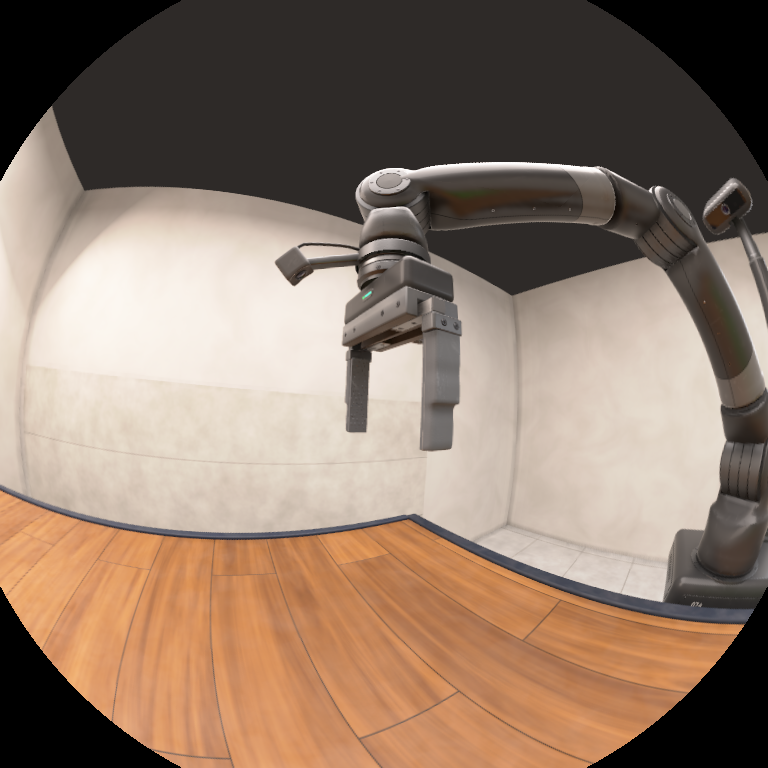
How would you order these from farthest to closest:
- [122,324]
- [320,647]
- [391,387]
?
1. [391,387]
2. [122,324]
3. [320,647]

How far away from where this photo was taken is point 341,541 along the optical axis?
51.6 centimetres

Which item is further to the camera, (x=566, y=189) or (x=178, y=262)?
(x=178, y=262)

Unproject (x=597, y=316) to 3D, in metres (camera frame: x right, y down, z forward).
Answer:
(1.691, -0.535, 1.540)

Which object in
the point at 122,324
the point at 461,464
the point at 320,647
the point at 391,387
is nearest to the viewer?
the point at 320,647

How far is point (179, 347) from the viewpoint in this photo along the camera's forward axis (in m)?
0.937

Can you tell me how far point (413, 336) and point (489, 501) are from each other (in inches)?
86.30

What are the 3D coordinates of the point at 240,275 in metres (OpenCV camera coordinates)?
(-0.717, -0.542, 1.095)

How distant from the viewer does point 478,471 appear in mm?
1868

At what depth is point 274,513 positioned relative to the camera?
110.9 cm

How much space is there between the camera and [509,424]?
211.2 centimetres

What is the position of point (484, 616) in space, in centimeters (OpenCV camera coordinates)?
(14.9, 34.4, 25.8)

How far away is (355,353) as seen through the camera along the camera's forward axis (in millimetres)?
266

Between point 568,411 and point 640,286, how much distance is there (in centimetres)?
118.7

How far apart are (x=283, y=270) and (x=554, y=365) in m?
2.289

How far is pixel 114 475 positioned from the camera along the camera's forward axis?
69.8 centimetres

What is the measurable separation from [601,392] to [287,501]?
222.2cm

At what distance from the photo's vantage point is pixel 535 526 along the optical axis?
1815mm

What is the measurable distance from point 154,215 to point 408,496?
2247 millimetres

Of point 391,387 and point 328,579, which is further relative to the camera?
point 391,387

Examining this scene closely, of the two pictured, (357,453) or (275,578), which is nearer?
(275,578)

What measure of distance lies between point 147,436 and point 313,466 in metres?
0.846

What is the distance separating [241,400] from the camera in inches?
42.58
